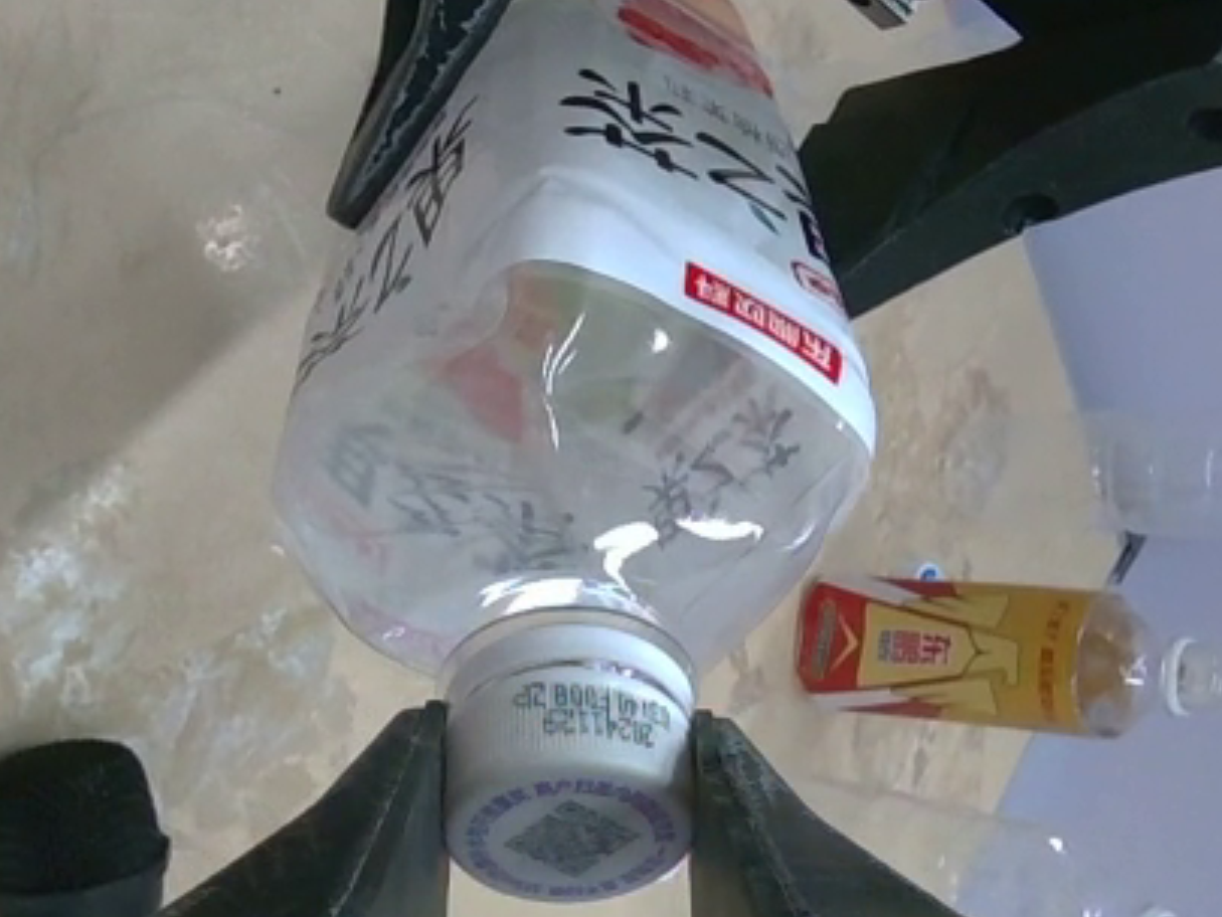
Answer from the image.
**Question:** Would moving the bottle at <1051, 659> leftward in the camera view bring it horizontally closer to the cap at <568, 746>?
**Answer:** Yes.

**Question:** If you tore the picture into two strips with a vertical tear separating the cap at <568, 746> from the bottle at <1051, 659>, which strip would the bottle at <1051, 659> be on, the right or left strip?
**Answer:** Right.

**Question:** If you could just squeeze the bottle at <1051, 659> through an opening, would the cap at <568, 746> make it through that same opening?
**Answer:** Yes.

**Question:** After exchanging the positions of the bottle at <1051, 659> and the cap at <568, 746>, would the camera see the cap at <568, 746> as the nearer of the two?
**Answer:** No.

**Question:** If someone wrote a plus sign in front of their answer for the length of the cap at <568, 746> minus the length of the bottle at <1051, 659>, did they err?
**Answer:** Yes.

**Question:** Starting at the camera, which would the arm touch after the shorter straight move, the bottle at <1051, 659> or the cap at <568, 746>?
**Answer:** The cap.

